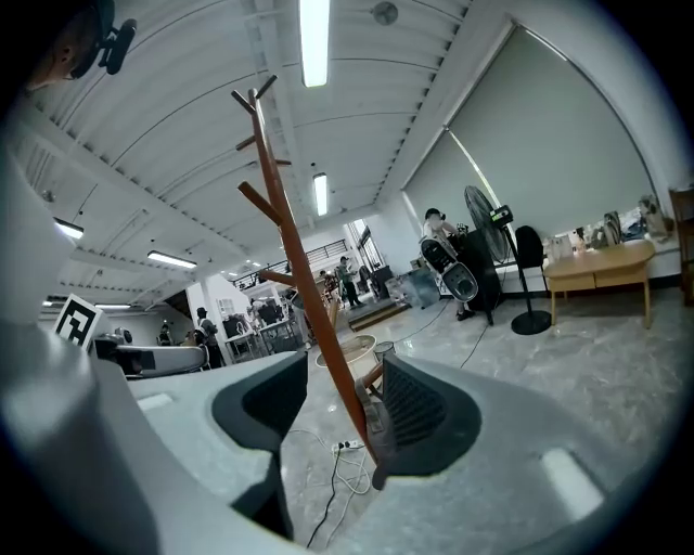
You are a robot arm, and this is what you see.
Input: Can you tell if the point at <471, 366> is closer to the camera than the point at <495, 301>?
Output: Yes.
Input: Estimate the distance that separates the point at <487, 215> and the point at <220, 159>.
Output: Approx. 2.83 m.
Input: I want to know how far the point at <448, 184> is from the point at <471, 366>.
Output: Approx. 2.52 m.
